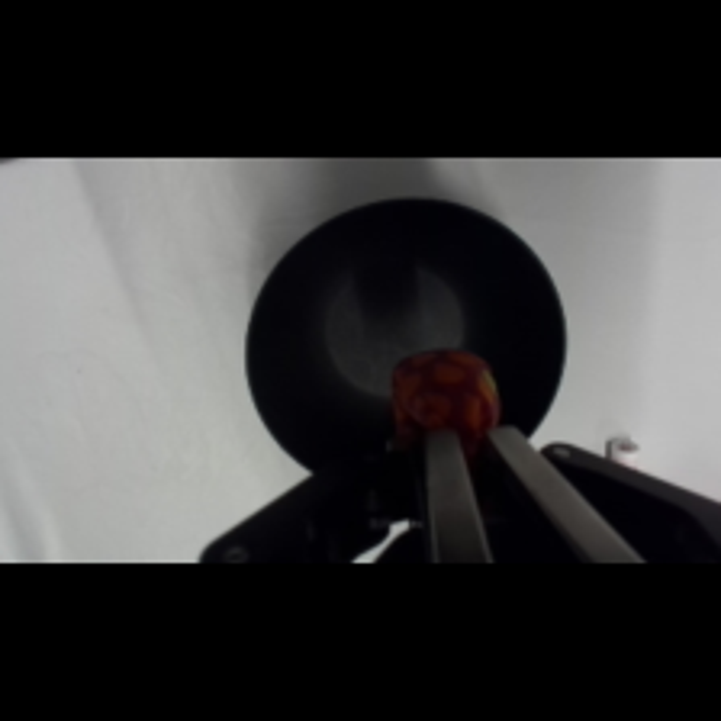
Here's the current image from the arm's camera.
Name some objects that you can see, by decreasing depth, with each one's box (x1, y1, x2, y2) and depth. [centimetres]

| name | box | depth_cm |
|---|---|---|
| small white object | [608, 438, 641, 470] | 29.2 |
| black bowl | [248, 200, 566, 470] | 25.5 |

